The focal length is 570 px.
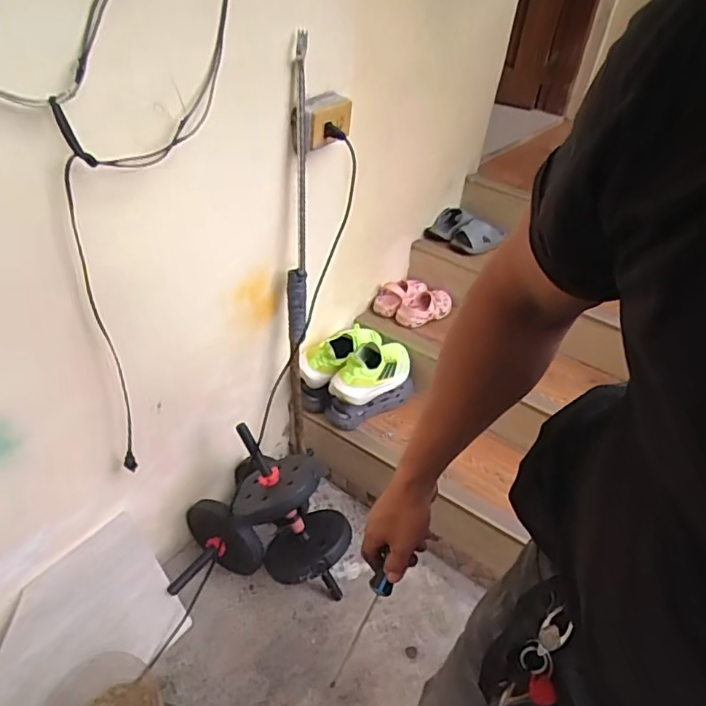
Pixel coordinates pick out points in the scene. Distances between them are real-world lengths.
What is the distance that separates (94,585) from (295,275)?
2.454 ft

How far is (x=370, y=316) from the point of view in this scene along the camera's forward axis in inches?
66.21

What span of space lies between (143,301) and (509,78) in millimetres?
2087

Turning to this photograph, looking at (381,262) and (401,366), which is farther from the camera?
(381,262)

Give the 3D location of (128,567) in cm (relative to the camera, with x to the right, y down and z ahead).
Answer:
(-46.9, 44.9, 119.8)

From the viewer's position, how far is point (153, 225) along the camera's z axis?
93.5 centimetres

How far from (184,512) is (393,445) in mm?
541

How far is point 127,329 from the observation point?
3.313 feet

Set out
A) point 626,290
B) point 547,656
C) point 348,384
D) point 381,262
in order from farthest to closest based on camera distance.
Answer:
point 381,262 > point 348,384 > point 547,656 > point 626,290

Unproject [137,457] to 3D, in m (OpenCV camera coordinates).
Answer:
(-0.419, 0.204, 1.123)

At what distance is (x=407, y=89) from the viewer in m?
1.418

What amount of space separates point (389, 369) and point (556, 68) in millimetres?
1841

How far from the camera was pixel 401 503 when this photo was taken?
597mm

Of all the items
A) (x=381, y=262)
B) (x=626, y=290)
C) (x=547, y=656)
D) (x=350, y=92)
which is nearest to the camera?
(x=626, y=290)

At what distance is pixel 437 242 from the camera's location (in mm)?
1813

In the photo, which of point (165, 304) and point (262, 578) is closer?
point (165, 304)

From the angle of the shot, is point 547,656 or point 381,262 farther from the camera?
point 381,262

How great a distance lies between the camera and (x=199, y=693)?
1.181 meters

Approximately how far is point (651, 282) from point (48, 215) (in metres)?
0.787

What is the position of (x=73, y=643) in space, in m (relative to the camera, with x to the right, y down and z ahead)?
(-0.532, 0.554, 1.090)

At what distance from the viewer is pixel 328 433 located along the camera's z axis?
153.3cm

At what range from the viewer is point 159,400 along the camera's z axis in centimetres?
112.7

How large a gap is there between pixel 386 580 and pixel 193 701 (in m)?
0.774
